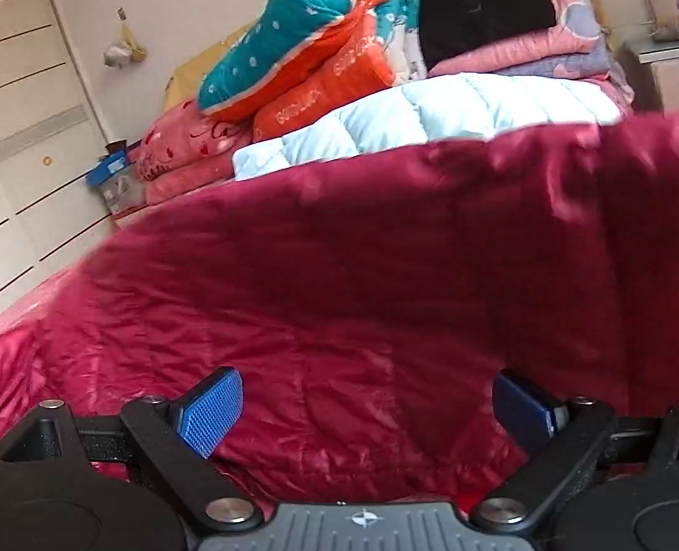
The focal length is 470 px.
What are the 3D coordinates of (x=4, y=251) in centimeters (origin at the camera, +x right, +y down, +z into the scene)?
(-168.6, -11.5, 189.5)

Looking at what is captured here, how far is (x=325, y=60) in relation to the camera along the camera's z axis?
3.329 ft

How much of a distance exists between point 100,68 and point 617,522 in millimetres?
2786

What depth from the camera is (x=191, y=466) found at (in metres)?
0.070

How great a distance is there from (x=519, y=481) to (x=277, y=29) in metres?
1.108

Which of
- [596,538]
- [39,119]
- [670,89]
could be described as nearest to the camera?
[596,538]

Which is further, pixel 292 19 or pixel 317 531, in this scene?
pixel 292 19

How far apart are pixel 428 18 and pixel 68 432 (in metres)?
1.120

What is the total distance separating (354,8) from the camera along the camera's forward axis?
90.8 cm

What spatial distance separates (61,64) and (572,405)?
2951 millimetres

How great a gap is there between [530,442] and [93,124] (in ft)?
9.374

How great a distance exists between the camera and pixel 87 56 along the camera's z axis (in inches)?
85.17

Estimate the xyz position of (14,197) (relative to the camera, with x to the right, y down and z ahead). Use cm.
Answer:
(-168.5, -39.2, 195.4)

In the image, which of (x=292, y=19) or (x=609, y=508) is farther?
(x=292, y=19)

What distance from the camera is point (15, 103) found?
6.371 feet

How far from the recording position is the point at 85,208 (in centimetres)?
230.3

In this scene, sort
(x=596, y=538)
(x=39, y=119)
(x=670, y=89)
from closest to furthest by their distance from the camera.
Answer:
(x=596, y=538) → (x=670, y=89) → (x=39, y=119)

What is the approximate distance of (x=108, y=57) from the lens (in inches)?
78.14

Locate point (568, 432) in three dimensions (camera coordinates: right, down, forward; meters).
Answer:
(0.043, 0.030, 0.077)

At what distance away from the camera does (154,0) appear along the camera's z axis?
70.91 inches

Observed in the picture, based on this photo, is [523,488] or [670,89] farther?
[670,89]

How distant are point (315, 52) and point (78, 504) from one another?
1.088 m

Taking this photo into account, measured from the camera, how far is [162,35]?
6.170 feet
